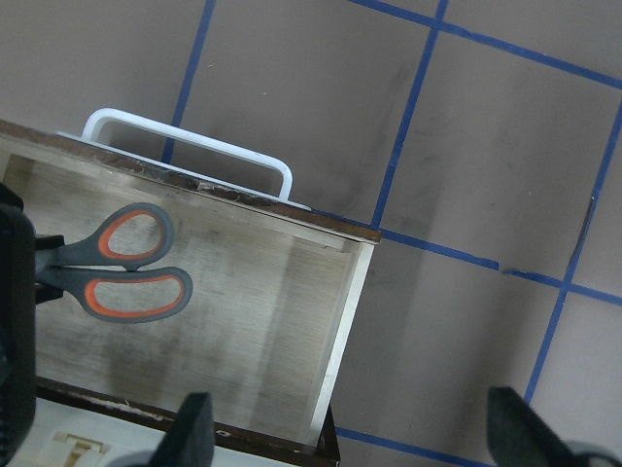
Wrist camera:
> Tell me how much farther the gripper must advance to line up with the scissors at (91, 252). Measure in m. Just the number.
0.108
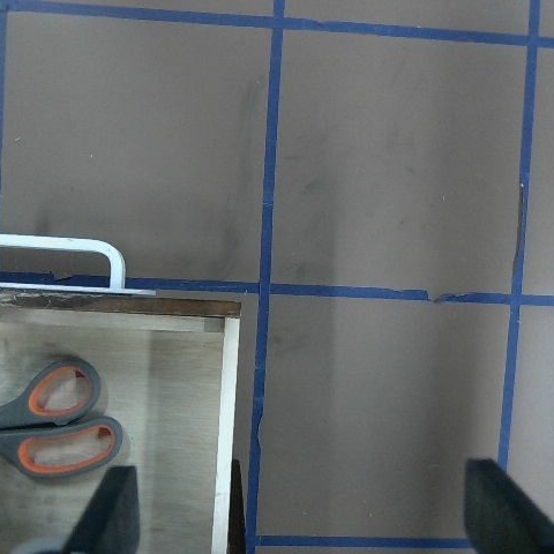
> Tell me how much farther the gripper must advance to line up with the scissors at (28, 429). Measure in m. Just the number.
0.201
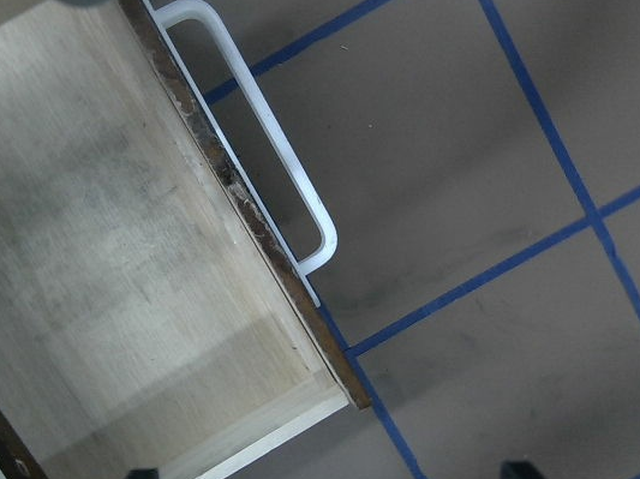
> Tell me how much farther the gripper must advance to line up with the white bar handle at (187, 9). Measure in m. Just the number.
0.161
